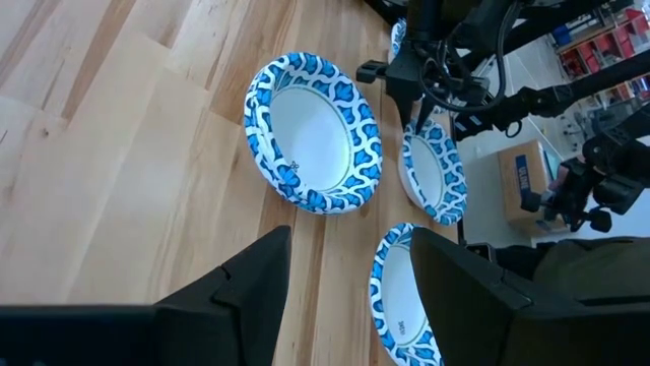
Q: What is the distance that the fingertips are from the bowl @ (310,123)? A rough figure will do.
A: Measured at the fingertips, my distance to the bowl @ (310,123) is 329 millimeters.
